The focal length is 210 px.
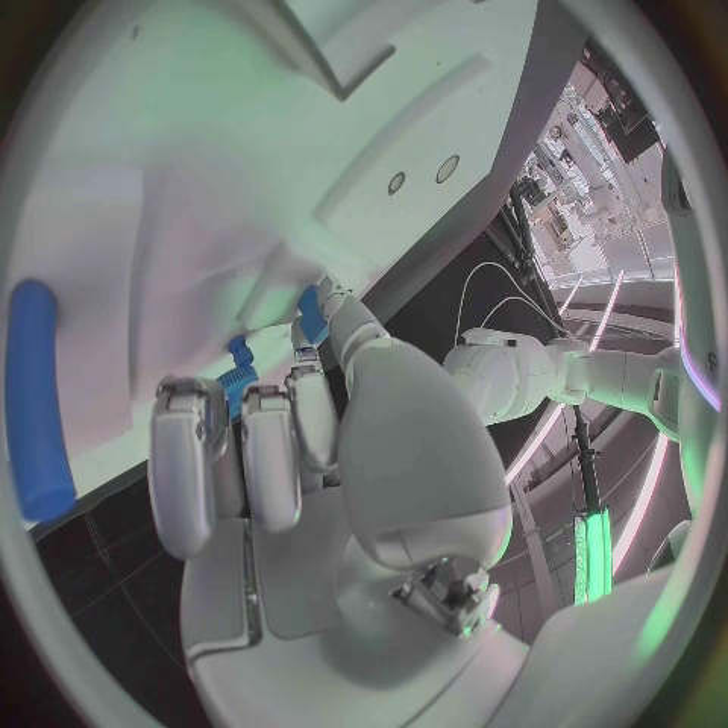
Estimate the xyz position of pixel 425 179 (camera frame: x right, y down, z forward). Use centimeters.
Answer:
(4.5, -9.8, 11.0)

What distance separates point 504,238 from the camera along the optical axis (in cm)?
54.0

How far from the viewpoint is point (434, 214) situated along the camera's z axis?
175mm

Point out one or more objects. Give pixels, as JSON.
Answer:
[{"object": "blue peg", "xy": [37, 398]}]

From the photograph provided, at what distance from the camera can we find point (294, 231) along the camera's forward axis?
89 mm

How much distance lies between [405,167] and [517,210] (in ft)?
2.113

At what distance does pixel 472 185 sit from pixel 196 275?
0.826ft

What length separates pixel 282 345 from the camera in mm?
196

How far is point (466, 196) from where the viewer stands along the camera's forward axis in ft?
0.635

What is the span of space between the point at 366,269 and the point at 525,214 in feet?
2.054

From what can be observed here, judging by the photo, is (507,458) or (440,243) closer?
(440,243)

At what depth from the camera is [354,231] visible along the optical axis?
0.378 feet

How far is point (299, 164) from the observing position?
0.062 meters

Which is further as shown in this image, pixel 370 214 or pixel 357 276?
pixel 357 276

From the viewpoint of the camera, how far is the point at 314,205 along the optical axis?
8.5cm

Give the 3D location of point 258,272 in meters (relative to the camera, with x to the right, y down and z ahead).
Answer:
(-0.050, -0.038, 0.094)

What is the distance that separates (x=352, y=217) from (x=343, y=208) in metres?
0.012

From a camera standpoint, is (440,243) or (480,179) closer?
(480,179)
